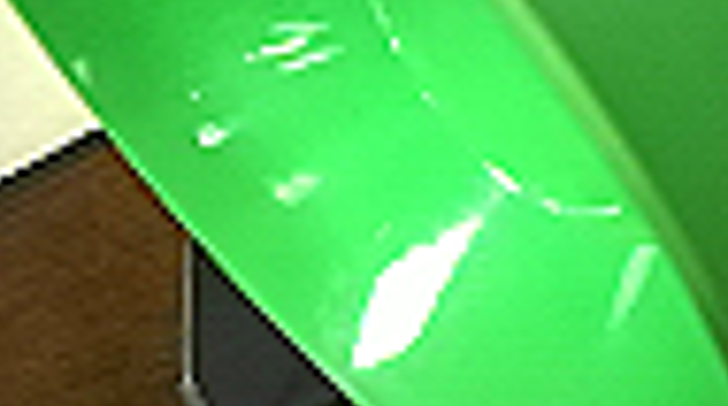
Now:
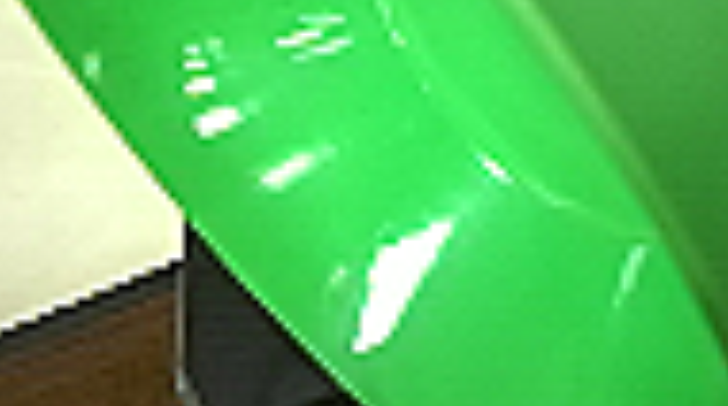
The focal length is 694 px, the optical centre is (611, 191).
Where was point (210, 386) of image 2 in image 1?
[217, 390]
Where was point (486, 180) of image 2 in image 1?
[488, 188]
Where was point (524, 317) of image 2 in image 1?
[525, 319]
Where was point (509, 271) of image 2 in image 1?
[510, 273]
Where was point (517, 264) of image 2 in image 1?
[518, 266]
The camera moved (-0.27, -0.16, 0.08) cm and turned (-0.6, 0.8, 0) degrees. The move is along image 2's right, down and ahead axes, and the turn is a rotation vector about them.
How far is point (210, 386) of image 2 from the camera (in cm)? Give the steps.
Match in image 1: (217, 390)
Lens distortion: small
Corrected for the turn = (217, 390) rotated by (0.6, -0.8, 0) degrees = (205, 384)
Parallax in x = 205 − 210 = -5 px, too small to triangulate
Depth by eye ≈ 55.4 cm
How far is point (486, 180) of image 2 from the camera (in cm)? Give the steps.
Match in image 1: (488, 188)
Lens distortion: small
Corrected for the turn = (488, 188) rotated by (0.6, -0.8, 0) degrees = (478, 181)
Parallax in x = 478 − 486 = -8 px, too small to triangulate
Depth by eye ≈ 20.9 cm
